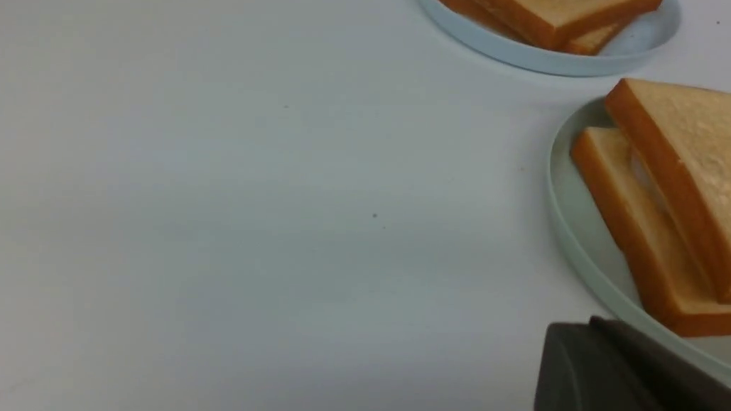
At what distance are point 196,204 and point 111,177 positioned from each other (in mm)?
41

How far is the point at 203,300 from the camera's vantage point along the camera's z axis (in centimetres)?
24.8

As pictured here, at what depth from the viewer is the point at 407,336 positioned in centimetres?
25.2

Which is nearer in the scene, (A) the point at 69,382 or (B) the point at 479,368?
(A) the point at 69,382

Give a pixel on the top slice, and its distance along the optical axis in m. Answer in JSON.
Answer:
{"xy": [726, 181], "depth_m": 0.276}

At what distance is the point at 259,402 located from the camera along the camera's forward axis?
0.223 metres

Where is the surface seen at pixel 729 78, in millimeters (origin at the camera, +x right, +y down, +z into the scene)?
(234, -82, 426)

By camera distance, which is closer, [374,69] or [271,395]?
[271,395]

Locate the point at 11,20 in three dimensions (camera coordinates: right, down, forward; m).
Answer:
(-0.195, -0.102, 0.349)

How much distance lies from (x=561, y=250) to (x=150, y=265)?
18.1 centimetres

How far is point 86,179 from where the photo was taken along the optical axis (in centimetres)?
27.9

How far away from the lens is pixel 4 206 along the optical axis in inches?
10.32

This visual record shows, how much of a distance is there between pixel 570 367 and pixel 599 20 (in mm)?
339

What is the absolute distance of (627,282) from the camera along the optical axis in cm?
28.8

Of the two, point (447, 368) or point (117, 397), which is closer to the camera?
point (117, 397)

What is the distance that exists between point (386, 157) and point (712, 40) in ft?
0.925

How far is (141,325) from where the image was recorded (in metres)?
0.236

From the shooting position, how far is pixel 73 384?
0.217m
